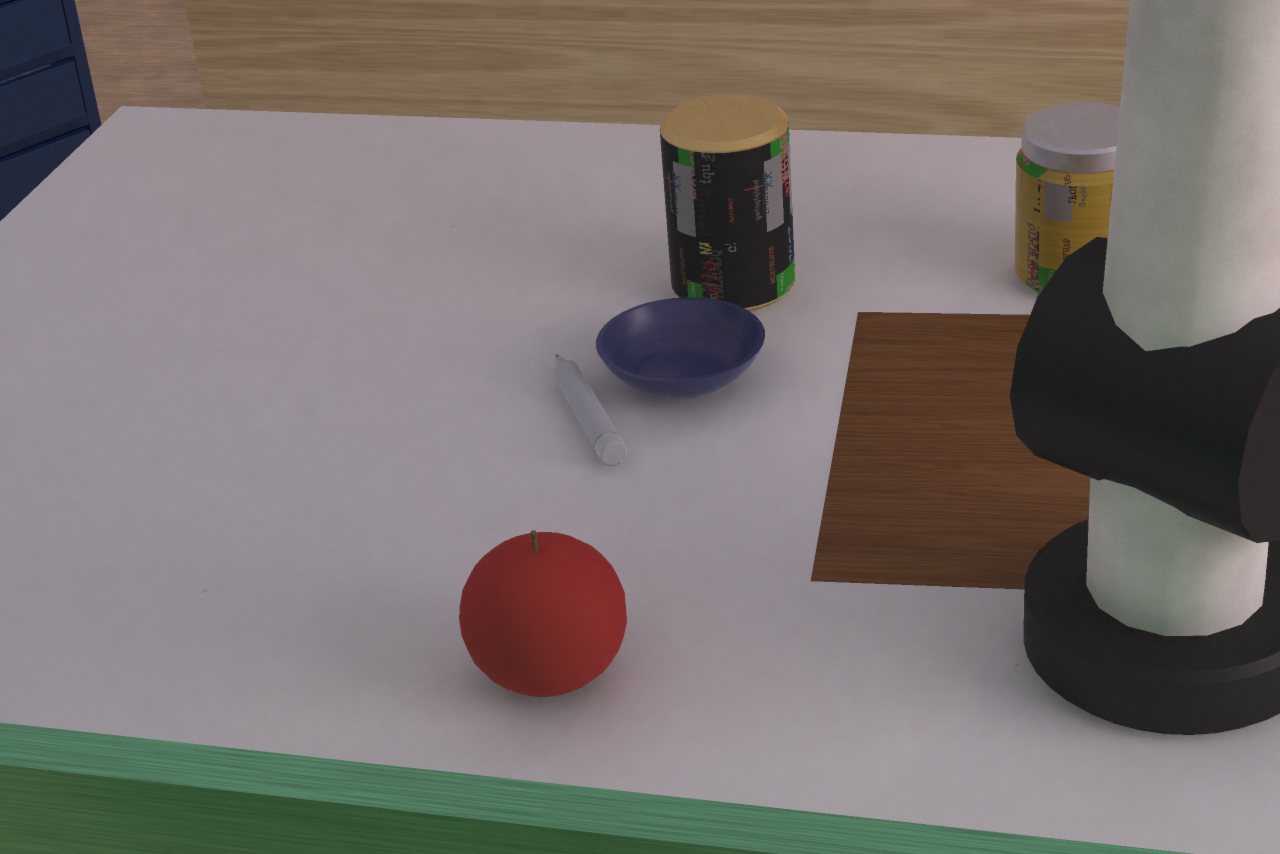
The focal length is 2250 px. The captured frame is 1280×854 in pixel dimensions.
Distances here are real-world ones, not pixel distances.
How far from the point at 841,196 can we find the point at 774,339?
0.611ft

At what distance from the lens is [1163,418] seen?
906 millimetres

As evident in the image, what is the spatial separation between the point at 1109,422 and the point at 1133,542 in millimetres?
64

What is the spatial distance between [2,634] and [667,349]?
0.400m

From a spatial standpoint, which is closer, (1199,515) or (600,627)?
(1199,515)

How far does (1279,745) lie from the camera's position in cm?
96.2

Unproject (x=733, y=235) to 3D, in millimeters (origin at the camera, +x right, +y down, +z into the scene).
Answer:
(53, -110, 1289)

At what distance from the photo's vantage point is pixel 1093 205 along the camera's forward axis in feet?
4.142

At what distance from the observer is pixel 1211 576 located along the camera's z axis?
3.139 feet

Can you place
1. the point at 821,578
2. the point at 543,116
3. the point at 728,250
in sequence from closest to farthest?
the point at 821,578 → the point at 728,250 → the point at 543,116

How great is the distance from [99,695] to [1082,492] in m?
0.491

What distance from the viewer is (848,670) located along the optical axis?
1.027 meters

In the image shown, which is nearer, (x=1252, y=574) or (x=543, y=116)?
(x=1252, y=574)

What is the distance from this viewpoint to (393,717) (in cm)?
102.2

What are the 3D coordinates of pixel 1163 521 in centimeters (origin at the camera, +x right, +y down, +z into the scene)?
(22.0, 4.0, 94.6)

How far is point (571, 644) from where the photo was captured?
3.243 feet

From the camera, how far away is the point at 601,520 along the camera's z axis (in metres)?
1.146
